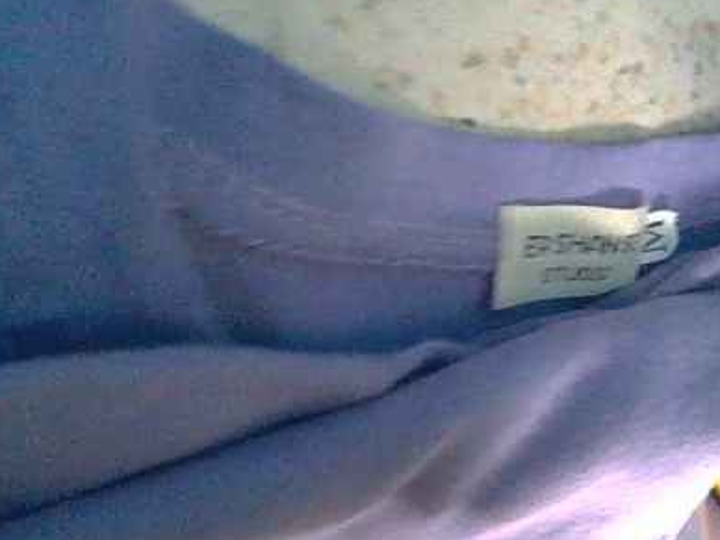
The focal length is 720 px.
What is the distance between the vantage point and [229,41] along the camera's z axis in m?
0.080

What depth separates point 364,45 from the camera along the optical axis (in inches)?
3.57

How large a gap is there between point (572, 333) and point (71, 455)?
0.228 ft

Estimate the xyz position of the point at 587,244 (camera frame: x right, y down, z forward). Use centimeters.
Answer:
(4.0, -0.5, 12.6)

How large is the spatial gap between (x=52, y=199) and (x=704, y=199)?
0.409 feet

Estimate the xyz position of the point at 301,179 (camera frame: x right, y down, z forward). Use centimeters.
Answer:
(-0.7, -1.1, 9.0)

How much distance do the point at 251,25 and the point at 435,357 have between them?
0.046 m

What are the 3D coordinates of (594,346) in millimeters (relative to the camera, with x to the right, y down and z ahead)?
(36, 11, 106)

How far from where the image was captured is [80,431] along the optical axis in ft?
0.227

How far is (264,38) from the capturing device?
83 millimetres

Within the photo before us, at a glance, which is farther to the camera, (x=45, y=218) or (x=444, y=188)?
(x=444, y=188)

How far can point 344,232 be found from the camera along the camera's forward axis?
0.313 feet

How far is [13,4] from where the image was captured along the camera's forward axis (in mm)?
68

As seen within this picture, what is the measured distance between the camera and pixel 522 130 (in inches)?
4.38

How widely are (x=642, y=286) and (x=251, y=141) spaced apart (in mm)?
82

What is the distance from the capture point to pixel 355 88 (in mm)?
91

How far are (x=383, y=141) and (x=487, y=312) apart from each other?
0.116ft

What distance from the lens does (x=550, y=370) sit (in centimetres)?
10.1

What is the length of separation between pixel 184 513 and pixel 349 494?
20mm

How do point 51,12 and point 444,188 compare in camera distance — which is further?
point 444,188

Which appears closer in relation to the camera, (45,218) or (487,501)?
(45,218)
